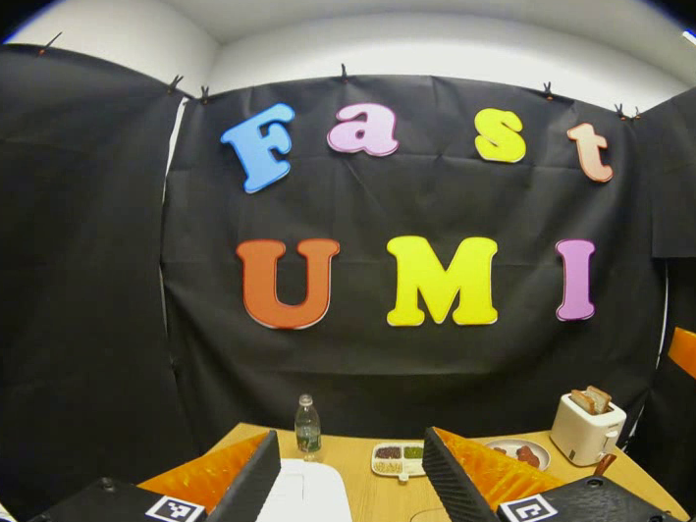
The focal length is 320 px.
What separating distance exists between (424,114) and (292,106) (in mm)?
441

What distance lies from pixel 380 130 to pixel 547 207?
0.587 metres

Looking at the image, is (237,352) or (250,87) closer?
(237,352)

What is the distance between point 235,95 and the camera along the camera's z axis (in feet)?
3.183

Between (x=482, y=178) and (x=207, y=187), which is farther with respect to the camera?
(x=207, y=187)

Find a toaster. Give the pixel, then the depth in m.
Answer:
(588, 426), 0.435 m

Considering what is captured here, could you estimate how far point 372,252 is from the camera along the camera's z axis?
903mm

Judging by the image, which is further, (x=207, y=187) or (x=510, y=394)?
(x=207, y=187)

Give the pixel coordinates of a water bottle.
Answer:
(307,426)

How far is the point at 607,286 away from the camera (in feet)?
2.482

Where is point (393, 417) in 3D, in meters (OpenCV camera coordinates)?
(0.132, 0.525, 0.816)

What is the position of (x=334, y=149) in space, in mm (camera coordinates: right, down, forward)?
(-46, -400, 933)

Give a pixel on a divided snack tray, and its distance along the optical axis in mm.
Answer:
(398, 457), 593 mm

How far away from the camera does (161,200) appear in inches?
35.16

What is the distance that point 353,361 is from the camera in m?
0.855

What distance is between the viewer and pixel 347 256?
2.976 feet

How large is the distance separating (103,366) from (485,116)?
1441 mm

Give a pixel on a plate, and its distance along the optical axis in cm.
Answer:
[521,449], 54.7 cm

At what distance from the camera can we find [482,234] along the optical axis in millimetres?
867

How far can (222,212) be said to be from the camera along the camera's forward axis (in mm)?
948

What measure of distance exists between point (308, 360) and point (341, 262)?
1.111 feet
